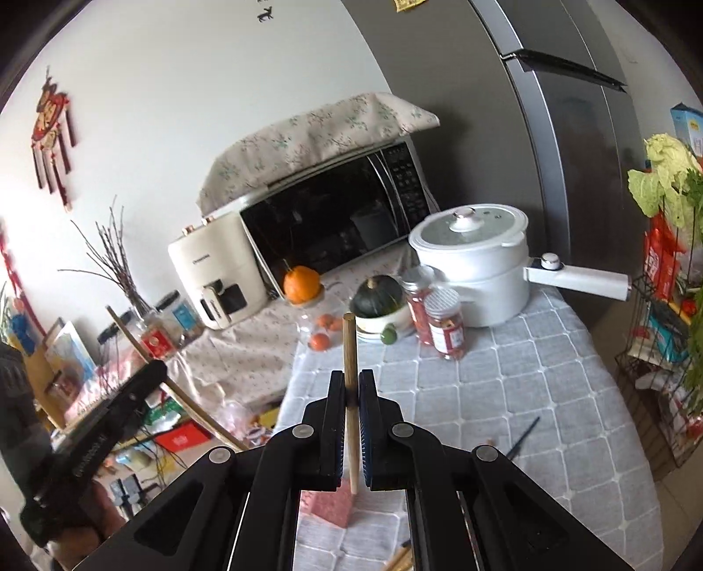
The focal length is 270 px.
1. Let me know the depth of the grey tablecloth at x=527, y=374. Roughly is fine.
About 36cm.
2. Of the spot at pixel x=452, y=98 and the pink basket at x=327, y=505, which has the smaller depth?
The pink basket at x=327, y=505.
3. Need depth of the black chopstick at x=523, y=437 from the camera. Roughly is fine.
About 28cm.
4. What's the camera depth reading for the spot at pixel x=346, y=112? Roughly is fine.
About 50cm.
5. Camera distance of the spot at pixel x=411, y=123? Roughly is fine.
About 52cm.
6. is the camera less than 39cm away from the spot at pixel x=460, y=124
No.
